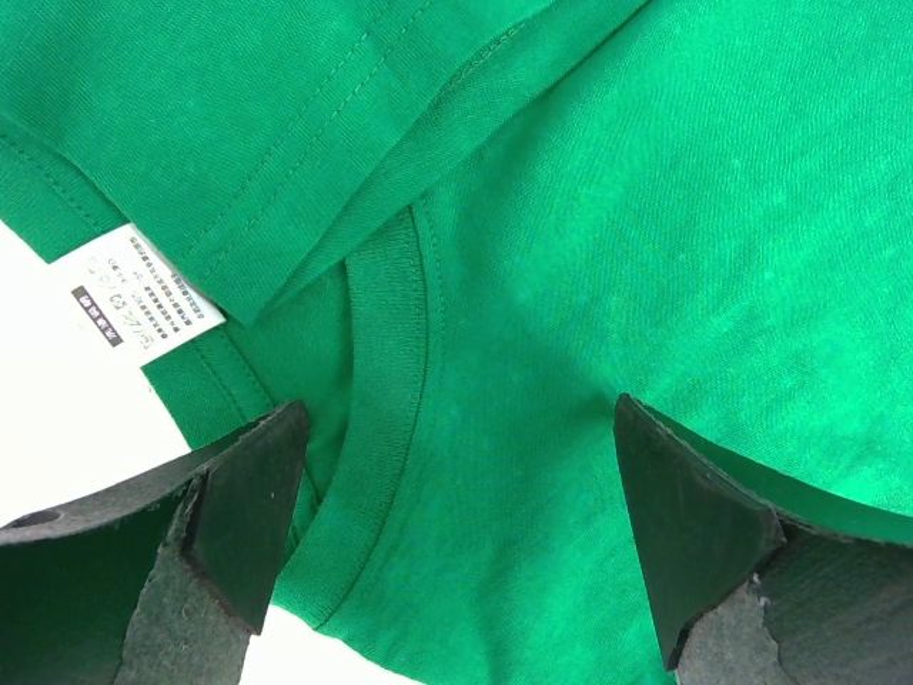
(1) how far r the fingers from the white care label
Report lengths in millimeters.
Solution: 87
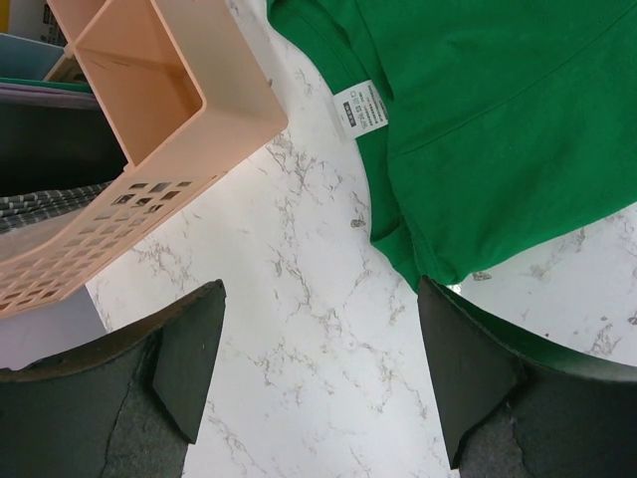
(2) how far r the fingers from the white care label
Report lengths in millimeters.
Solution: 145
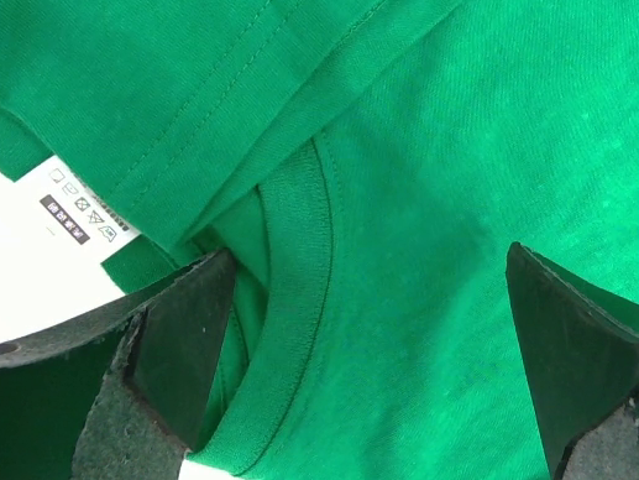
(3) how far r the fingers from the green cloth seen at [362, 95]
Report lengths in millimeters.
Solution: 50
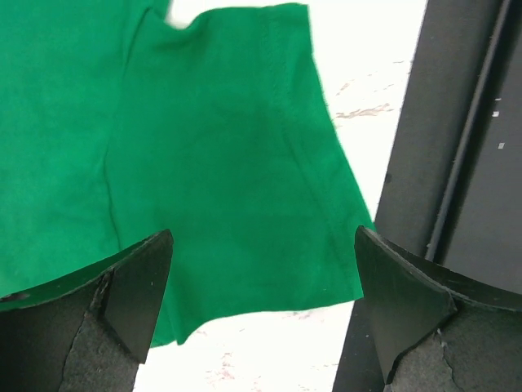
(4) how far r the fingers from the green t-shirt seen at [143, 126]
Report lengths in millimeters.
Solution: 88
